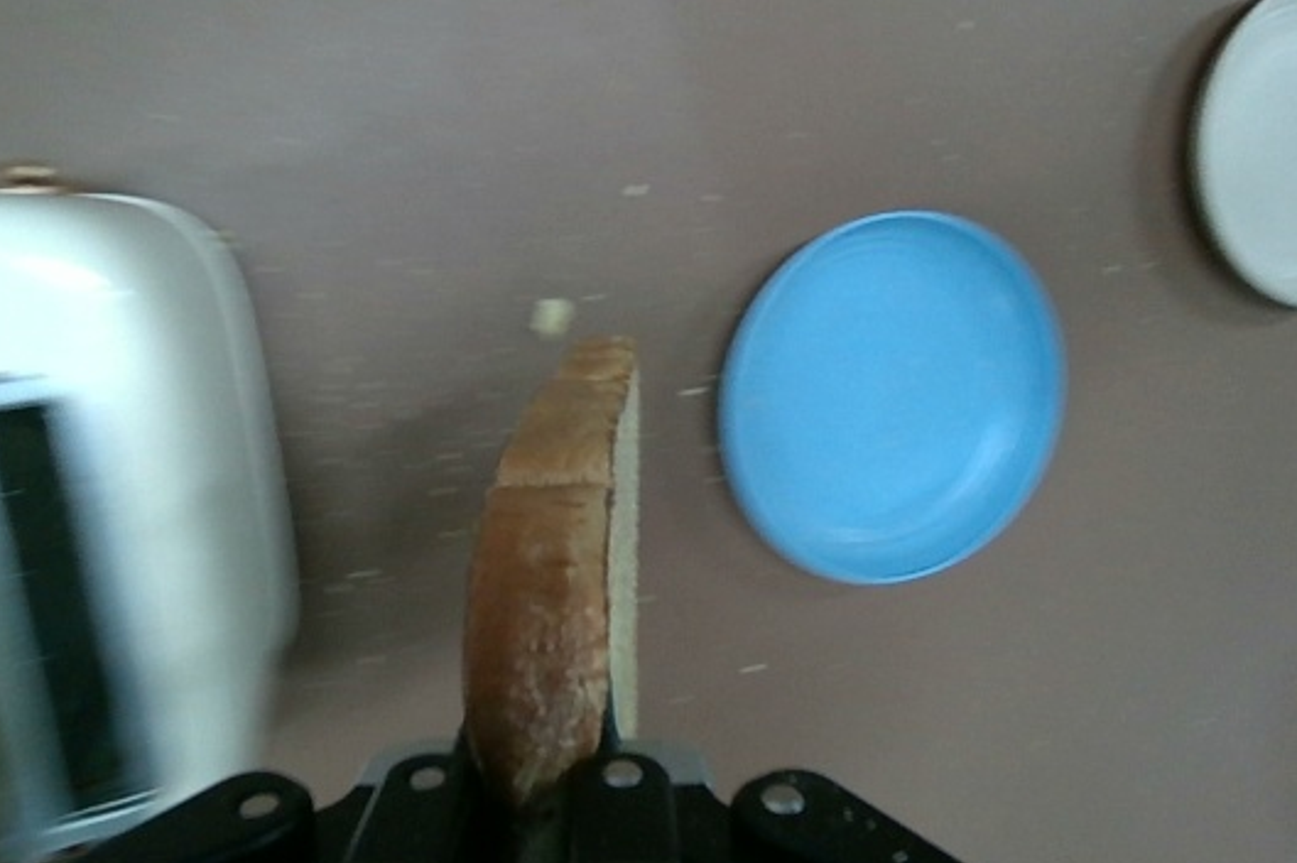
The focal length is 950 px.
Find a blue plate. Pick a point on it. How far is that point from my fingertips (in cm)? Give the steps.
Where the fingertips would meet: at (546, 699), depth ≈ 16.4 cm
Blue plate: at (896, 378), depth ≈ 51.6 cm
Forward = object depth − fingertip depth = 51.6 − 16.4 = 35.2 cm
Right of the fingertips ≈ 16.8 cm
Down from the fingertips ≈ -4.1 cm
Distance = √(forward² + right² + down²) = √(35.2² + 16.8² + (-4.1)²) = 39.2 cm
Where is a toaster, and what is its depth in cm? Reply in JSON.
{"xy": [45, 354], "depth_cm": 26.9}
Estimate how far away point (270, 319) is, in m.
0.436
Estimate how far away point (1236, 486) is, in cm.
59.3
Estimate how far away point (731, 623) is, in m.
0.515
